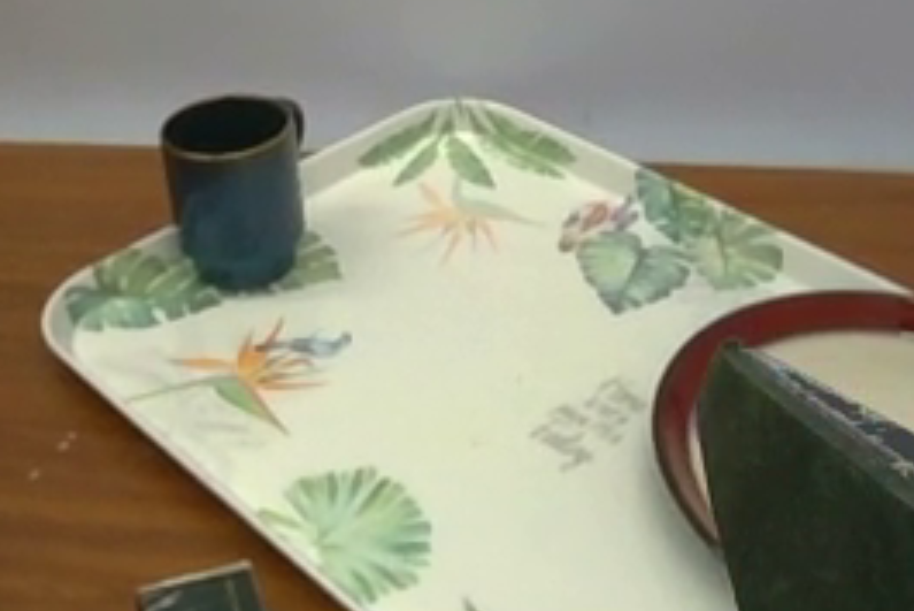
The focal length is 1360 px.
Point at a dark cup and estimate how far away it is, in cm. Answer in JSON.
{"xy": [236, 143], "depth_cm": 67.1}
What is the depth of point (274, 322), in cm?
64.6
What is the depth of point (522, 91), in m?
0.788
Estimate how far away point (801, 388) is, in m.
0.127
